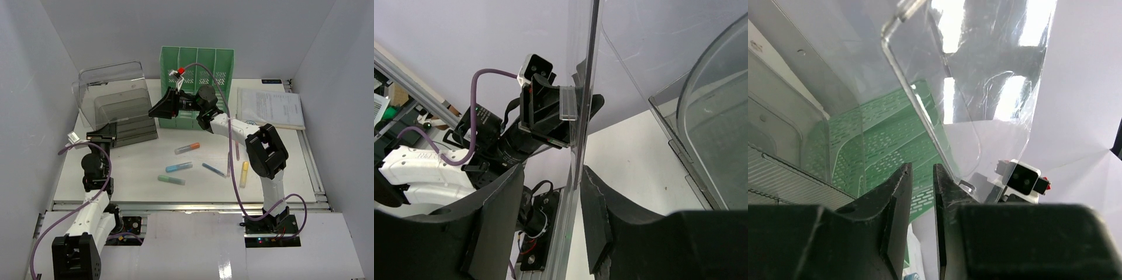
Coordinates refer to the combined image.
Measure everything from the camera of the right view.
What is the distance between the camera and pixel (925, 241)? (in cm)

101.4 centimetres

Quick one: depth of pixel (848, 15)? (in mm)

490 millimetres

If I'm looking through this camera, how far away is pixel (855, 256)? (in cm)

5.0 centimetres

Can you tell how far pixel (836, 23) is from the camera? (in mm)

496 millimetres

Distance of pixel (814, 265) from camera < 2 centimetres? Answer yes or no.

no

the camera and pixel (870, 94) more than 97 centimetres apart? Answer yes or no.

no

